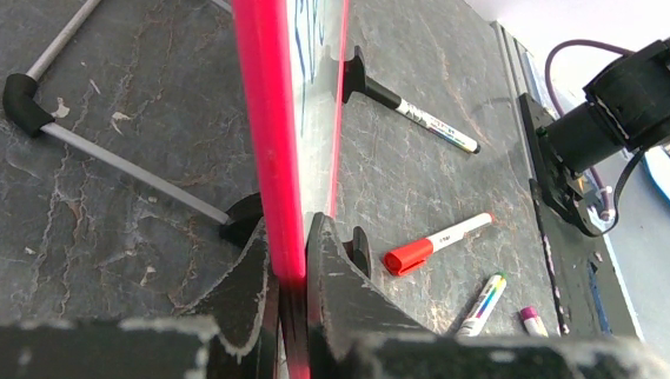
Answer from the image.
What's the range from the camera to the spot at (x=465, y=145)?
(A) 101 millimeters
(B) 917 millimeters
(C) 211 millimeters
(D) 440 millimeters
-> D
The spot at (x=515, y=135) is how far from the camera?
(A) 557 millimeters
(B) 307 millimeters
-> A
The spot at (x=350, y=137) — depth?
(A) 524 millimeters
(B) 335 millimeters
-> B
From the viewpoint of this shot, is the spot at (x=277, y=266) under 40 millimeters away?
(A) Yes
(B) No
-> B
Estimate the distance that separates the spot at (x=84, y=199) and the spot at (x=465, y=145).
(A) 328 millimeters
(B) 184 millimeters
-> A
